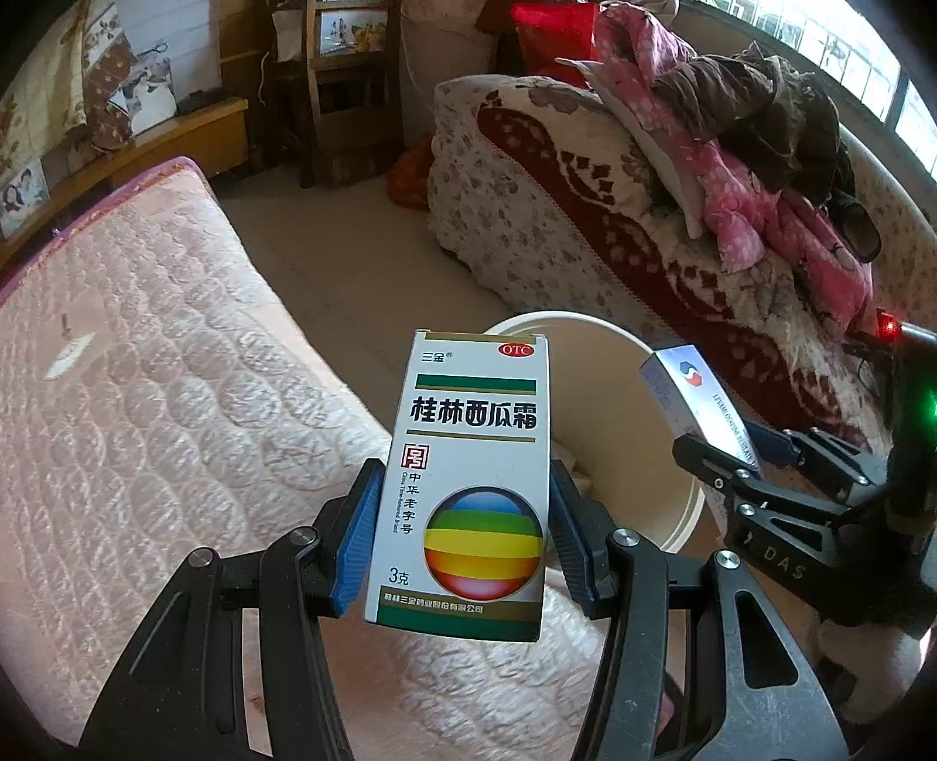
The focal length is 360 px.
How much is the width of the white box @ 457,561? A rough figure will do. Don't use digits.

five centimetres

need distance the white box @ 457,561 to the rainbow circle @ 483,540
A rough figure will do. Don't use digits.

one centimetre

